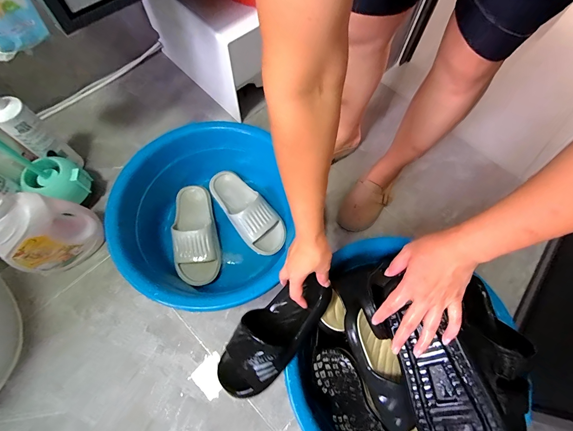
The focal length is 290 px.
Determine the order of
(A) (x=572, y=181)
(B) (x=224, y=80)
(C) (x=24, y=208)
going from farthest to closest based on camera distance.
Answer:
1. (B) (x=224, y=80)
2. (C) (x=24, y=208)
3. (A) (x=572, y=181)

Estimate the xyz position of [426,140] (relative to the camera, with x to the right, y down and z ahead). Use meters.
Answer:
(0.305, -0.162, 0.630)

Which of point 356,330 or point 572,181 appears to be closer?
point 572,181

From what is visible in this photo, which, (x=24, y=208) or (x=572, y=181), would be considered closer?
(x=572, y=181)

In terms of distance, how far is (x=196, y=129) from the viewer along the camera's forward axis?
757mm

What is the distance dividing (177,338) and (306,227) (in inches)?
19.77

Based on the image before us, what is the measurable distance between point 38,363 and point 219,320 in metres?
0.43

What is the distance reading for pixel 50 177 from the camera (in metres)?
0.77

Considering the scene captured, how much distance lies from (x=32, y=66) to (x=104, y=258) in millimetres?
560

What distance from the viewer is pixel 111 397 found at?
66.5cm

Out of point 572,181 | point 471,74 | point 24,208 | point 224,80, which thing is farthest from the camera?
point 224,80

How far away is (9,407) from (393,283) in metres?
0.88

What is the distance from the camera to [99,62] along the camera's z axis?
3.239 feet

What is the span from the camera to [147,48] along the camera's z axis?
1.08 meters

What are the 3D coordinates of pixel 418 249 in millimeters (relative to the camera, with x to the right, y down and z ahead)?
(173, 45, 378)

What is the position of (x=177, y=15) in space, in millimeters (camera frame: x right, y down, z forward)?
(-301, -550, 822)

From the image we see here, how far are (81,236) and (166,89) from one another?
0.57 meters

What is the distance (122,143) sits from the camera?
3.081 ft

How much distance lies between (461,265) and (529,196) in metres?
0.10

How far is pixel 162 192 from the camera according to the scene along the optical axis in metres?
0.79

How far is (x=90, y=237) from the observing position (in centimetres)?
75.6

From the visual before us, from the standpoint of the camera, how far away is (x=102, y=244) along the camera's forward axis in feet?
2.61

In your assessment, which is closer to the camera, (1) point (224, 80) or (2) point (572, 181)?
(2) point (572, 181)
